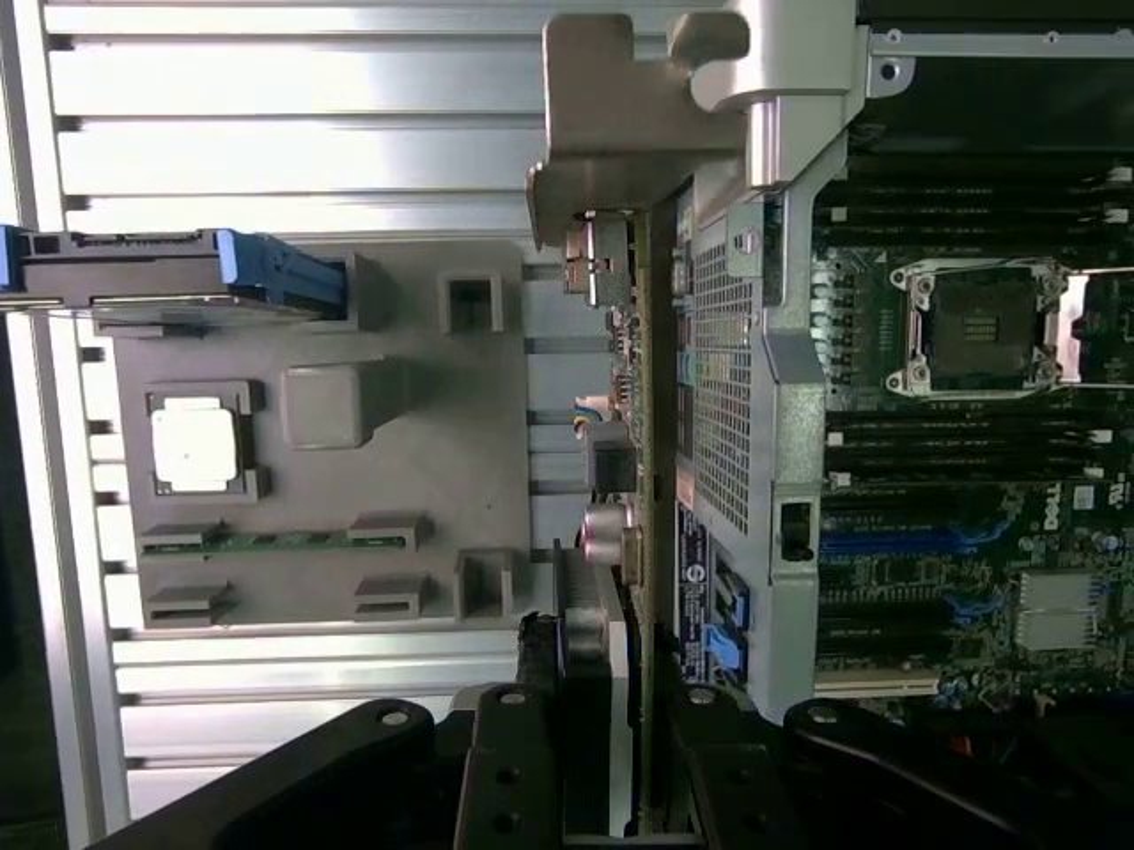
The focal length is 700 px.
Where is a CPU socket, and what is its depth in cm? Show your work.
Location: (982, 317)
Edge pixels: (906, 329), (1056, 329)
Span in the image = 1056 − 906 = 150 px
True span ≈ 8.1 cm
Depth = focal length × true span / span in the image = 700 × 8.1 / 150 = 37.8 cm
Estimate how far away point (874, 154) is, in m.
0.357
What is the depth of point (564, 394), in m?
0.389
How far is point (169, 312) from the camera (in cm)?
26.7
